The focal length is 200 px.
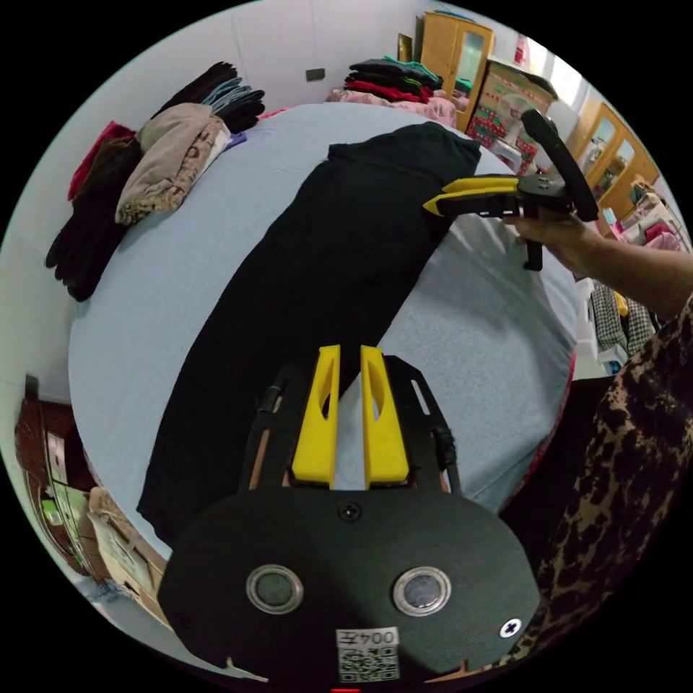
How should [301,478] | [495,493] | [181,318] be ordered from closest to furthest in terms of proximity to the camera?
[301,478] < [495,493] < [181,318]

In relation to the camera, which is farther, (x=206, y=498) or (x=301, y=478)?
(x=206, y=498)

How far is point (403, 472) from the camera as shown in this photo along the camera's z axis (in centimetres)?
6.1

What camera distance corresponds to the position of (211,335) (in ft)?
0.678

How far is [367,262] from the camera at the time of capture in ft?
0.710

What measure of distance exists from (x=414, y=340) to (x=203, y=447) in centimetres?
26.2

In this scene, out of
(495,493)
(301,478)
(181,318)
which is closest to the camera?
(301,478)

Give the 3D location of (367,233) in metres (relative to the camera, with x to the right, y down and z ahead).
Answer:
(0.023, -0.148, 0.225)

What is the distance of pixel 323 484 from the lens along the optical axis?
0.060m

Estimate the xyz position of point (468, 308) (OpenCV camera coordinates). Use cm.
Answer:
(14.0, -5.2, 21.0)

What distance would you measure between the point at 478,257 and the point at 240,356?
32.5cm

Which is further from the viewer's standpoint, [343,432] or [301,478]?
[343,432]

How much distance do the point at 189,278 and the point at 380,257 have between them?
272 millimetres

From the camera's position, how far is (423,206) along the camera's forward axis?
0.232 meters

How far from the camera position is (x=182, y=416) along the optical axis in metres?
0.188

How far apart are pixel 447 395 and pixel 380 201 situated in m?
0.267

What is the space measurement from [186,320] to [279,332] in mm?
146

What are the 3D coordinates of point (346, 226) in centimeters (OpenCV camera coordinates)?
(-0.2, -16.1, 22.8)

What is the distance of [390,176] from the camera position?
0.250m

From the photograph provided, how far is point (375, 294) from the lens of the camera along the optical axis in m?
0.209

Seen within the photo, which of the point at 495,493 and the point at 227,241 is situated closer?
the point at 495,493

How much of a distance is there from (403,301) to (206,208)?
0.398 m

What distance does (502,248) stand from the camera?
231mm
